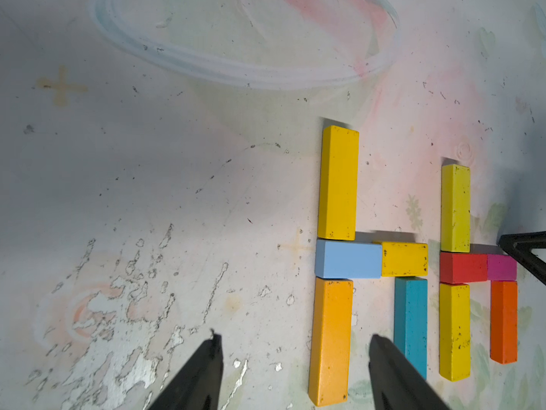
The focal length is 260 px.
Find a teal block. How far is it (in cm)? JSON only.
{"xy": [412, 287], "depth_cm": 24.6}
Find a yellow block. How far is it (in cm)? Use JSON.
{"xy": [340, 140], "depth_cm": 21.9}
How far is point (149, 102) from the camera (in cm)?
17.6
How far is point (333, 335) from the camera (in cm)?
20.8
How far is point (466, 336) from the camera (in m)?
0.275
